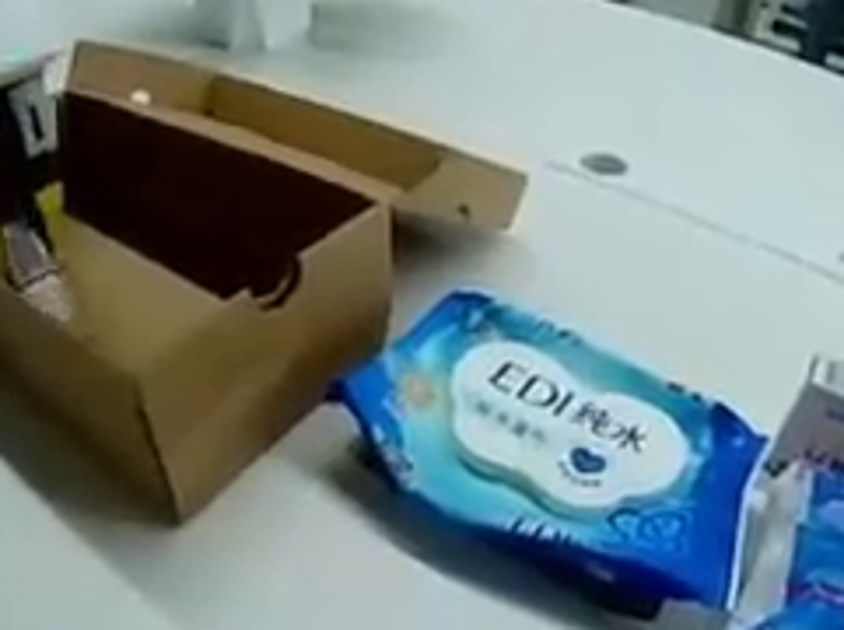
**Of the two sideways gaps around the box located at <222, 229>, is the gap to the left border the larger one?**
no

**Suppose the planner mirrors the frame horizontally. Which side, right or left, holds the box located at <222, 229>?**
right

